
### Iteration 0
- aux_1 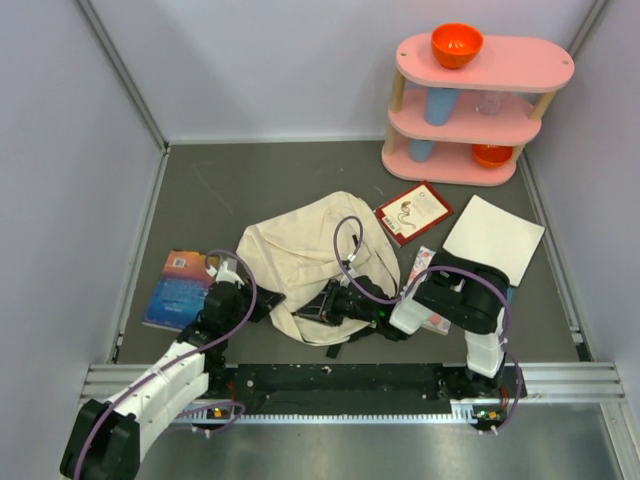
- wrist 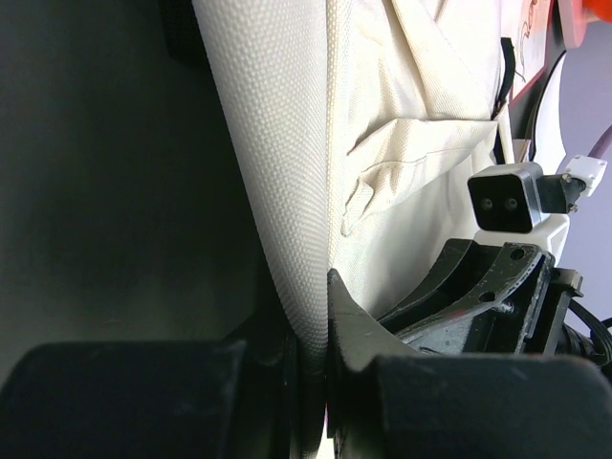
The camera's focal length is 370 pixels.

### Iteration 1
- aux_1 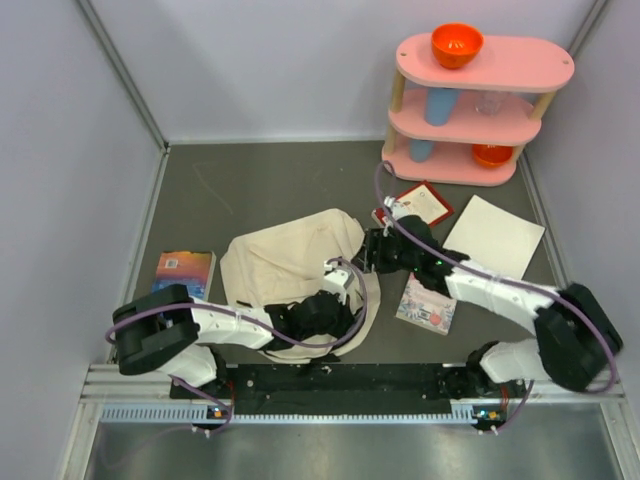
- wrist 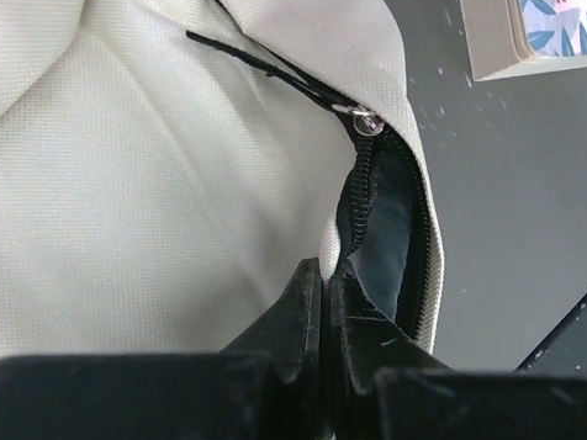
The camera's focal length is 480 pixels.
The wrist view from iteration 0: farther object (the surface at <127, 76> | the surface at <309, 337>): The surface at <127, 76>.
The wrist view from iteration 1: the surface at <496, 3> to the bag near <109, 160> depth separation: 3.4 cm.
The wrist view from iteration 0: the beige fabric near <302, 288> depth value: 9.1 cm.
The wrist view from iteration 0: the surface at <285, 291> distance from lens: 9.2 cm.
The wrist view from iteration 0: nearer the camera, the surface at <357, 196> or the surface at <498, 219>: The surface at <357, 196>.
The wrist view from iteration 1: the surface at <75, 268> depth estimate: 13.6 cm.
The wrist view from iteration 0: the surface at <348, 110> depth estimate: 16.4 cm.
